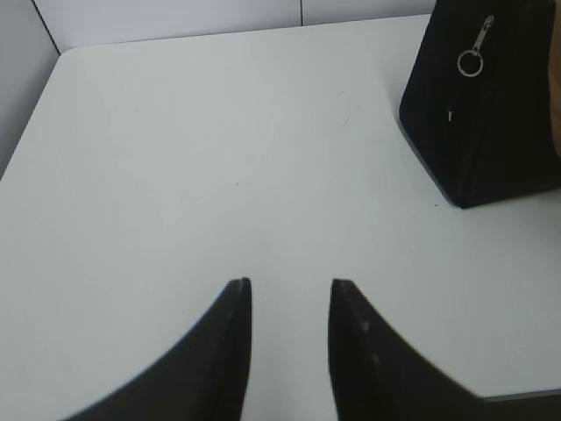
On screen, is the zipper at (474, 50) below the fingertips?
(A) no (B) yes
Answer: A
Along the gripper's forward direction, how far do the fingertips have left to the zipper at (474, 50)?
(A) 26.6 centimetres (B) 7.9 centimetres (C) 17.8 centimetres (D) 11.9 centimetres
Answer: A
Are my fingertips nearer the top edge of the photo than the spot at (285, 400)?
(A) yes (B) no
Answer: A
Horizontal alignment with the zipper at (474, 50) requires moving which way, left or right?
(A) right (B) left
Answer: A
